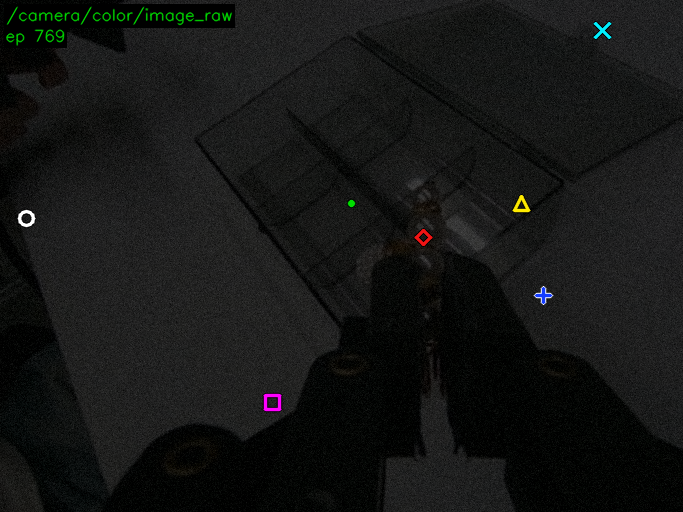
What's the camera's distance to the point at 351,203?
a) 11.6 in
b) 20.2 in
a) 11.6 in
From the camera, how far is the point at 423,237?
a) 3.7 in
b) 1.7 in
a) 3.7 in
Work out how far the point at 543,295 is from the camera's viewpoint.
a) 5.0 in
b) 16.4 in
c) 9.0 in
c) 9.0 in
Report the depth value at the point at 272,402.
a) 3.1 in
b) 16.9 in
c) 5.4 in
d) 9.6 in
d) 9.6 in
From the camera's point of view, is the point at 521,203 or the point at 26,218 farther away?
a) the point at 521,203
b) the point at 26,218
b) the point at 26,218
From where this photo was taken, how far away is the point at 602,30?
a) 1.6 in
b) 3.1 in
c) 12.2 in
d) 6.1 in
c) 12.2 in
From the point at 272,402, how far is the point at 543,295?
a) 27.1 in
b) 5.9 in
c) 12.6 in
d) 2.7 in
b) 5.9 in
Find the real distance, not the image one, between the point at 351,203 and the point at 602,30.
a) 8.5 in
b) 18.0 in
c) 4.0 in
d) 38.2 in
a) 8.5 in
